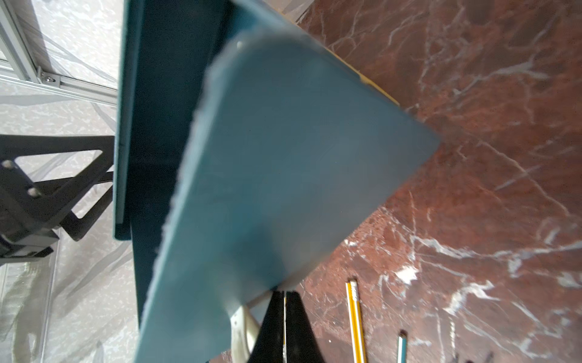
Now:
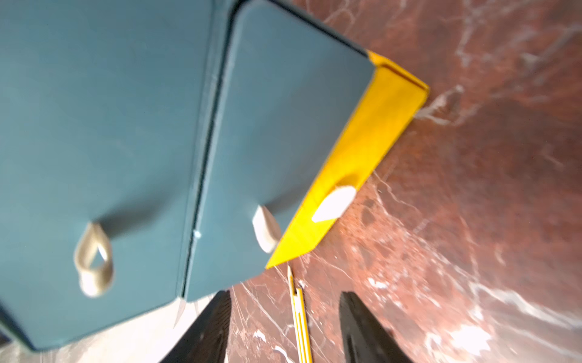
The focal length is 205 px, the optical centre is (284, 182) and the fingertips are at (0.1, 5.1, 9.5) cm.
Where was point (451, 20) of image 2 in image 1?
[417, 60]
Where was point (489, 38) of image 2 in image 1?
[436, 76]
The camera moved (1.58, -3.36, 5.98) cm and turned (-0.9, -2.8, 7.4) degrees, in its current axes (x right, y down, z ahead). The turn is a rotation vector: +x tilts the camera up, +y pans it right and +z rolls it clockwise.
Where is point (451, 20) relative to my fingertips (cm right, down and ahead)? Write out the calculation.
Same point in image 1: (417, 60)
Lens distortion: small
Corrected for the turn = (417, 60) rotated by (0.9, 2.8, -7.4) degrees = (415, 34)
Parallax in x = 415 - 451 = -36 px
Pixels from centre = 415 - 284 = 131 px
Depth = (focal length · move right - pixels from centre · move ahead) / parallax = (205 · 1.58 - 131 · 5.98) / (-36) = (323.9 - 783.38) / (-36) = -459.48 / (-36) = 12.8 cm
Right of the camera ≈ 10.5 cm
Down from the camera ≈ -9.5 cm
Offset = (right, down, depth) - fingertips = (10.5, -9.5, 12.8) - (0.1, 5.1, 9.5) = (10.4, -14.6, 3.3) cm
Is that point where the fingertips would close? no
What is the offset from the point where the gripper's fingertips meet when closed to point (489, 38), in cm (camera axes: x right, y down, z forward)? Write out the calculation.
Same point in image 1: (436, 76)
Lens distortion: small
Corrected for the turn = (436, 76) rotated by (0.9, 2.8, -7.4) degrees = (437, 48)
Parallax in x = 437 - 489 = -52 px
Pixels from centre = 437 - 284 = 153 px
Depth = (focal length · move right - pixels from centre · move ahead) / parallax = (205 · 1.58 - 153 · 5.98) / (-52) = (323.9 - 914.94) / (-52) = -591.04 / (-52) = 11.4 cm
Right of the camera ≈ 11.5 cm
Down from the camera ≈ -7.5 cm
Offset = (right, down, depth) - fingertips = (11.5, -7.5, 11.4) - (0.1, 5.1, 9.5) = (11.4, -12.6, 1.9) cm
Is that point where the fingertips would close? no
